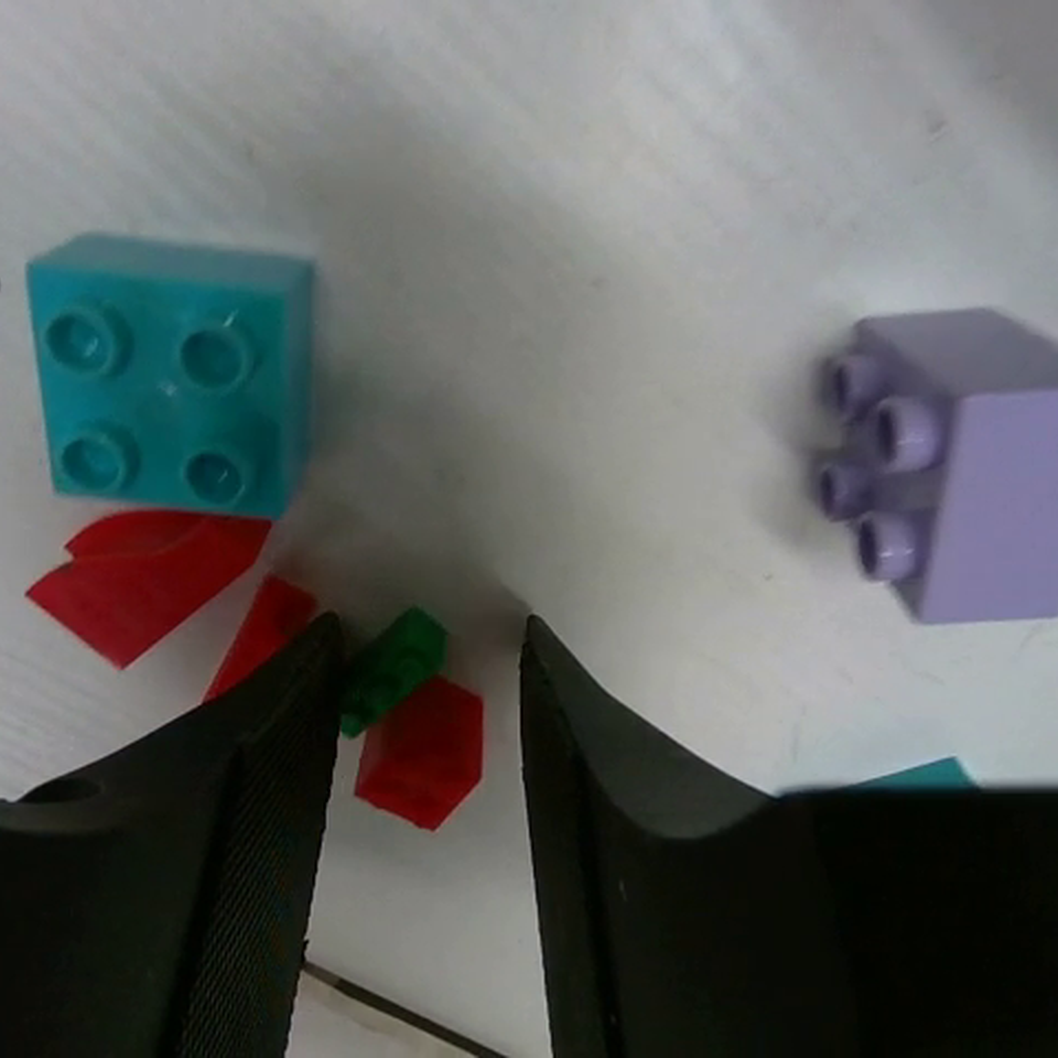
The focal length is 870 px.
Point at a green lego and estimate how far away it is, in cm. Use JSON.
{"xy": [404, 655], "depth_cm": 14.3}
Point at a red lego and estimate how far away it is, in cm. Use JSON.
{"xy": [424, 759], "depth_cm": 13.9}
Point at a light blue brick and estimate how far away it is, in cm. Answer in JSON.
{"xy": [173, 347], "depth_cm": 10.6}
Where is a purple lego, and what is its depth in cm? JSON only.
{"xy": [966, 474], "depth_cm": 10.0}
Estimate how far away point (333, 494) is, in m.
0.137
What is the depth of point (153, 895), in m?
0.061
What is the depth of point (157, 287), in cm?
10.3
